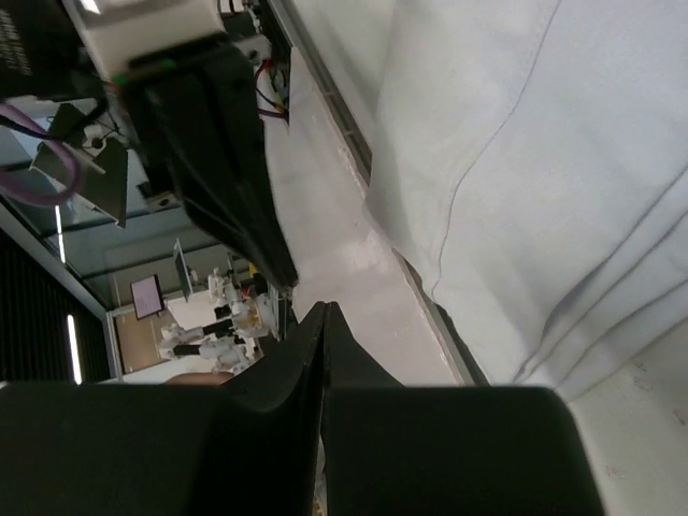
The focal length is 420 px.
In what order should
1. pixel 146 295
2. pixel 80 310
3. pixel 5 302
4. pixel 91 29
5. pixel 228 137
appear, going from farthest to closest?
pixel 80 310 > pixel 5 302 > pixel 146 295 > pixel 228 137 > pixel 91 29

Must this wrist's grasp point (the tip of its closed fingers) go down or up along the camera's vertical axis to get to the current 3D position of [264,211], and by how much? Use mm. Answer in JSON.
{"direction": "up", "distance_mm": 45}

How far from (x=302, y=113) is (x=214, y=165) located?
0.285 meters

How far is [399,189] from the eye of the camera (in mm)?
259

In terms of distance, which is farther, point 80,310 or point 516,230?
point 80,310

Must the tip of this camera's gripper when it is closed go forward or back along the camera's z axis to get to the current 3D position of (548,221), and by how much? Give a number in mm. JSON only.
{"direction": "forward", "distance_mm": 20}

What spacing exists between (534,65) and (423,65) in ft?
0.210

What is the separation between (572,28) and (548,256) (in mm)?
84

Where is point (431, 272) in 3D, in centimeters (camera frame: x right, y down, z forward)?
(5.2, 0.5, 25.0)

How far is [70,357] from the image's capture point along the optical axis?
163.70 inches

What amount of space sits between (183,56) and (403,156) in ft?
0.401

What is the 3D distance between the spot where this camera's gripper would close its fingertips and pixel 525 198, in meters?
0.098

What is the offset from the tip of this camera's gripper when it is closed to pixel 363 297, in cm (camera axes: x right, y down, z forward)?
(2.7, 1.8, 29.2)

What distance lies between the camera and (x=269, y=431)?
0.149 ft

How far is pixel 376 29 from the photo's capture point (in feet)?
0.901

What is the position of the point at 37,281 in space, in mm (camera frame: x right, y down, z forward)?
(-3045, 165, 4125)

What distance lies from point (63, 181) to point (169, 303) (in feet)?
9.097

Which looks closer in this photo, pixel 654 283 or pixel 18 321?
pixel 654 283

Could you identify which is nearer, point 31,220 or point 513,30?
point 513,30

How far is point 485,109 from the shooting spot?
7.52 inches

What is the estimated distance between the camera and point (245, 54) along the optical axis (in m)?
0.207

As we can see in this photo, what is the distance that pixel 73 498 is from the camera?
2.8 cm

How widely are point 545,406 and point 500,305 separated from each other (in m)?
0.187

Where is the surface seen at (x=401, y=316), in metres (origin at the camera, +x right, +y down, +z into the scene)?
(0.048, 0.044, 0.355)

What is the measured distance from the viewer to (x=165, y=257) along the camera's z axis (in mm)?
4646

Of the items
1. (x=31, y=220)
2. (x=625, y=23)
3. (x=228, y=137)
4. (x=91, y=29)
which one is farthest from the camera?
(x=31, y=220)

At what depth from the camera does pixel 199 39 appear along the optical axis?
0.195 m
